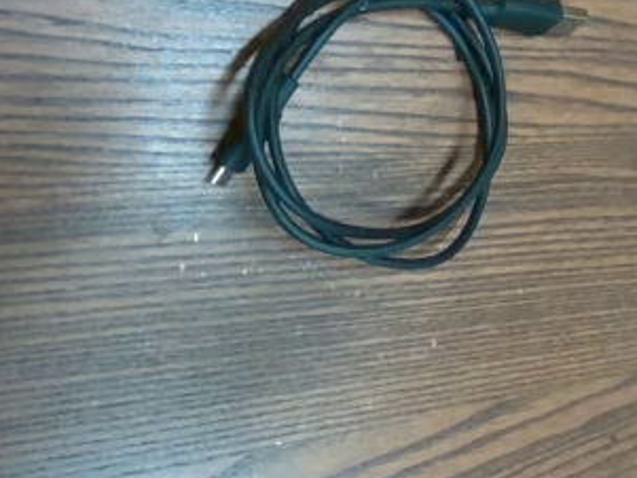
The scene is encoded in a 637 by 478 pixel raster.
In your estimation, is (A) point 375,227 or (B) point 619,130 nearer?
(A) point 375,227

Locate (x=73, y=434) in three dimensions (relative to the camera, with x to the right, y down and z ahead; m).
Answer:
(-0.078, 0.063, 0.226)

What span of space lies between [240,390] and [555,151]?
0.494ft

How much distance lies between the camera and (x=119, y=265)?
223 millimetres

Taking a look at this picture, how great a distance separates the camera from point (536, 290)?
0.272 meters

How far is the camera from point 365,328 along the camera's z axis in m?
0.252

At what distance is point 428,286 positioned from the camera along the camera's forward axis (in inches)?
10.13

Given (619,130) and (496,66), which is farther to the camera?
(619,130)

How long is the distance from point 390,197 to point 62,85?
0.109m

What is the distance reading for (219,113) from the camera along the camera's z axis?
0.739ft

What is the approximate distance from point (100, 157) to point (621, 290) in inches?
8.38

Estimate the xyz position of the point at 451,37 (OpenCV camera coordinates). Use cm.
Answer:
(4.8, -7.1, 24.4)

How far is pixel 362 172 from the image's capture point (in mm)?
242

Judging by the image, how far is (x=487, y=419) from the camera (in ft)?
0.902

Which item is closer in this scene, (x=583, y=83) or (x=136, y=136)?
(x=136, y=136)

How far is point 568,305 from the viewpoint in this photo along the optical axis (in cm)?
27.8

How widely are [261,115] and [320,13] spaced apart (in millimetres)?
42

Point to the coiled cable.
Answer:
[487,108]
